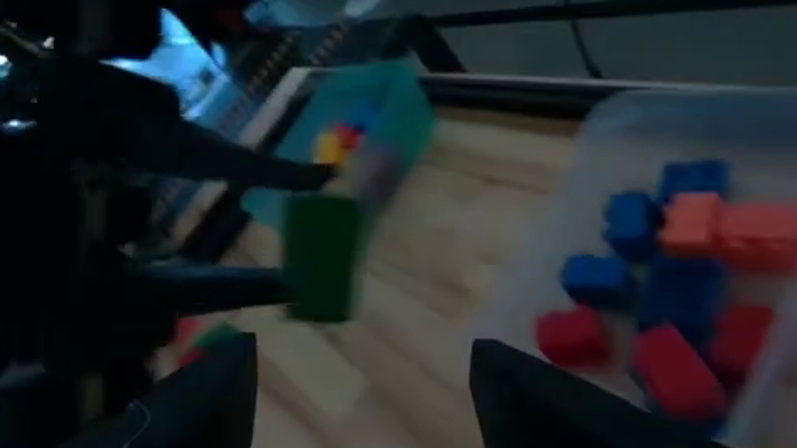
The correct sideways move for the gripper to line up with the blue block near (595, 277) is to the right.
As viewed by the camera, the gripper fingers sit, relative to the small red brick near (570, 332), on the left.
